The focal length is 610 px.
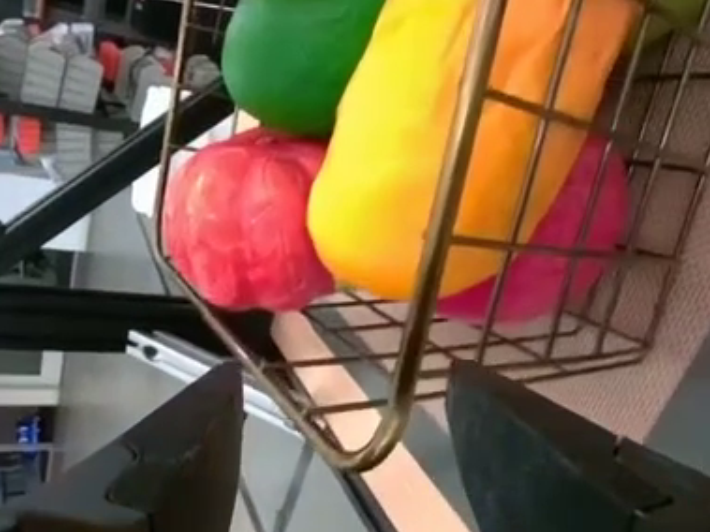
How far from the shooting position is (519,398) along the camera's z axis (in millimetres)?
89

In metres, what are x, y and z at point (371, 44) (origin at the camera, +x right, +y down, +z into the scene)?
(0.004, -0.056, 0.155)

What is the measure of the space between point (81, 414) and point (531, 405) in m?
5.532

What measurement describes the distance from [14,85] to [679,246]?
2.375m

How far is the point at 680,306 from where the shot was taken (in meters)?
0.202

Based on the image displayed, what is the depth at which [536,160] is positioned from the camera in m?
0.147

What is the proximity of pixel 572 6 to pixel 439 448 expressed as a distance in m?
0.209

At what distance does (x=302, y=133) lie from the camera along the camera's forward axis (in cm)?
19.7

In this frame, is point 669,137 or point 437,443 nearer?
point 669,137

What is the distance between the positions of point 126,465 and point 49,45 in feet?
7.974

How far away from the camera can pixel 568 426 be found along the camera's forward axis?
3.14 inches

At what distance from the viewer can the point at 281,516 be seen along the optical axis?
7.272 ft

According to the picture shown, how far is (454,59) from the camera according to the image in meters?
0.140

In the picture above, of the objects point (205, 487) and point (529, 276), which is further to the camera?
point (529, 276)

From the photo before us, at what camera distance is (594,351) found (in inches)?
8.53

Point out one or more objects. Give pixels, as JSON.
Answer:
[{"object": "rim wire", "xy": [373, 443]}]

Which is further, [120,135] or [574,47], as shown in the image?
[120,135]

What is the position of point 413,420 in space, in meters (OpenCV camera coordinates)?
(0.028, 0.078, 0.310)
